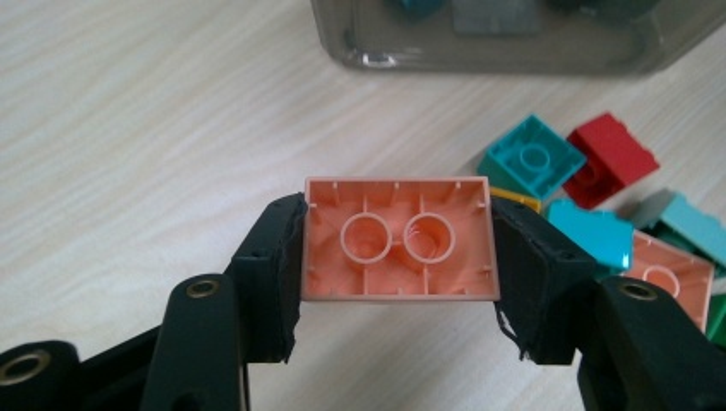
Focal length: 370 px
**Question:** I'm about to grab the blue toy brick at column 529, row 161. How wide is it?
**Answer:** Approx. 3.2 cm

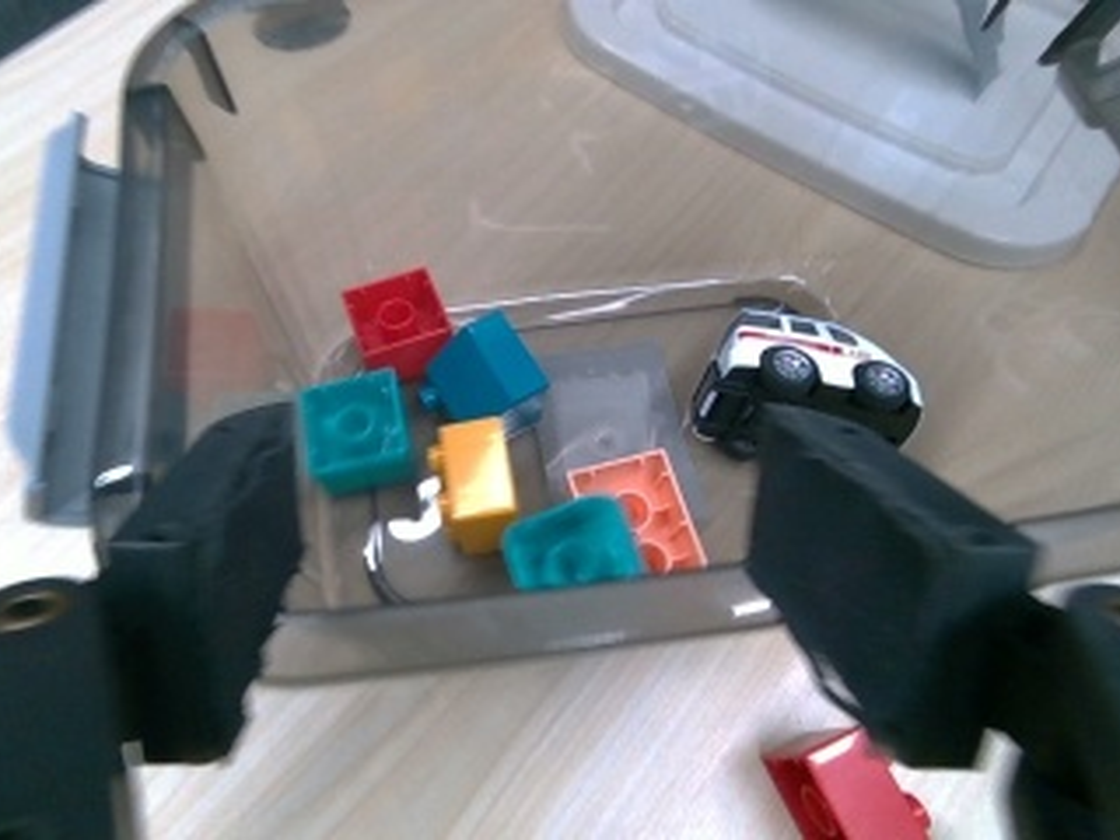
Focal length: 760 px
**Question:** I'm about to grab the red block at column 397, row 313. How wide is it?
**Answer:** Approx. 3.2 cm

